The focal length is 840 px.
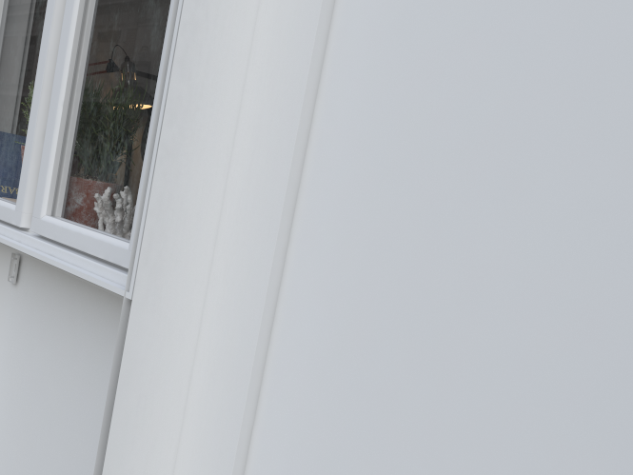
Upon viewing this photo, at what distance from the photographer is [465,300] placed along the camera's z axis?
110 centimetres

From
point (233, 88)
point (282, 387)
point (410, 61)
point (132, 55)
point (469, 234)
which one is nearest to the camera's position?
point (469, 234)

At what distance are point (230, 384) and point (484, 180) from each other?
22.0 inches

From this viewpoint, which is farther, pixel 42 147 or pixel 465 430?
pixel 42 147

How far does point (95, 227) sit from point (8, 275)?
70 centimetres

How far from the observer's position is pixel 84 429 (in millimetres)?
1798

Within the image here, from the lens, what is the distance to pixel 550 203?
1.03m

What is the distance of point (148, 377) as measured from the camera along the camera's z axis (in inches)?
55.9

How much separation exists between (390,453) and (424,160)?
0.41 metres

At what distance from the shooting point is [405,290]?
3.87ft

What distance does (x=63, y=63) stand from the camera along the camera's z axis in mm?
1744

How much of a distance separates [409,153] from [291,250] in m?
0.27

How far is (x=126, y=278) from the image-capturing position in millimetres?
1444

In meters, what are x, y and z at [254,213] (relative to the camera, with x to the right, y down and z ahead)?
(-0.10, -0.04, 1.40)

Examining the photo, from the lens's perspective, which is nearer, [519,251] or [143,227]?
[519,251]

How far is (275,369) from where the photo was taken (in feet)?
4.45

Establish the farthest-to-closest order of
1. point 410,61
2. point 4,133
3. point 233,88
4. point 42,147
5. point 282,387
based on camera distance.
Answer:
point 4,133, point 42,147, point 233,88, point 282,387, point 410,61

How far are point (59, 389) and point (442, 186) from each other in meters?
1.15

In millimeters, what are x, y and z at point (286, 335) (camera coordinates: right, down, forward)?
(-47, 157, 1346)

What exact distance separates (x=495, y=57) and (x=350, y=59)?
0.88 feet

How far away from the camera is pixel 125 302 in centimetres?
140

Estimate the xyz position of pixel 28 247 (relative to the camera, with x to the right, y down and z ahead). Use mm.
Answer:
(-602, 21, 1725)

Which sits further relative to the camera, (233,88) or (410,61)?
(233,88)
